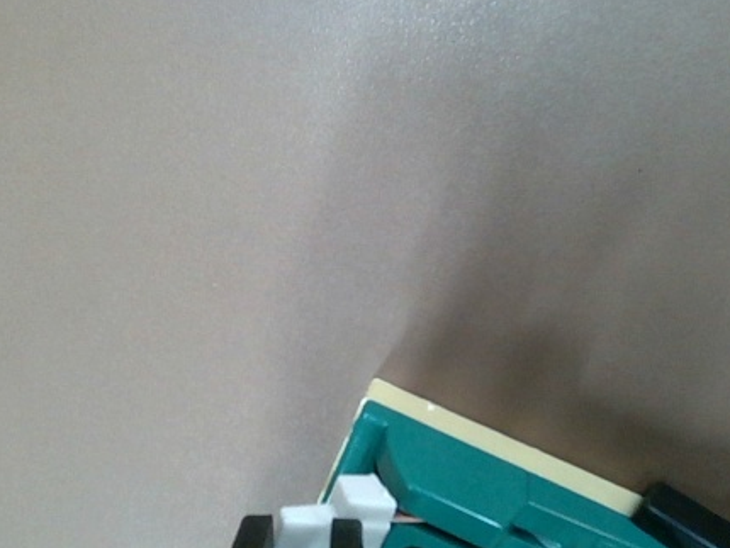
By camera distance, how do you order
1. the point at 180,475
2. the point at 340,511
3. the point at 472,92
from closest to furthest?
the point at 340,511
the point at 472,92
the point at 180,475

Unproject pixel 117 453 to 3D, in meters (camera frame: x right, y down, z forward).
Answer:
(-0.089, 0.065, 0.231)

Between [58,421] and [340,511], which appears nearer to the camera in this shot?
[340,511]

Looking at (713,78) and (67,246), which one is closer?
(713,78)

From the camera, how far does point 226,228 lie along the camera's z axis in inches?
7.94

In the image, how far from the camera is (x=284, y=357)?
208 millimetres

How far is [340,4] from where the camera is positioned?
0.181 meters

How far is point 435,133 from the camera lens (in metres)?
0.183

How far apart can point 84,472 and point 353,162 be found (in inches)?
6.03

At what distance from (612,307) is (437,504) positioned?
7.4 cm

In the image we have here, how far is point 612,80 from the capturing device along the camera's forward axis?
0.172 meters

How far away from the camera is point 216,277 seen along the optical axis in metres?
0.206

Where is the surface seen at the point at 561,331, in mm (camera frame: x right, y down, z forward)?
(56, 17, 190)

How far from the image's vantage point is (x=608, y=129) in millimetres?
175

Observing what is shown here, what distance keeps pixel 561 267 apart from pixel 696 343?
1.71 inches

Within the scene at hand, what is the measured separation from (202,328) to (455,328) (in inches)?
3.19

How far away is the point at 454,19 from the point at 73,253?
5.44 inches

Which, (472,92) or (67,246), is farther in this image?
(67,246)

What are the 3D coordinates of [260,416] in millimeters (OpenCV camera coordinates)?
(-35, 48, 216)

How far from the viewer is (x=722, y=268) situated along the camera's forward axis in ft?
0.582

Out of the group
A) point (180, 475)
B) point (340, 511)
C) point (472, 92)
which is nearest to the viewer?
point (340, 511)

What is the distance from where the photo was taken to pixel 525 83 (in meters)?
0.176

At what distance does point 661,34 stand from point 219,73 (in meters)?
0.117
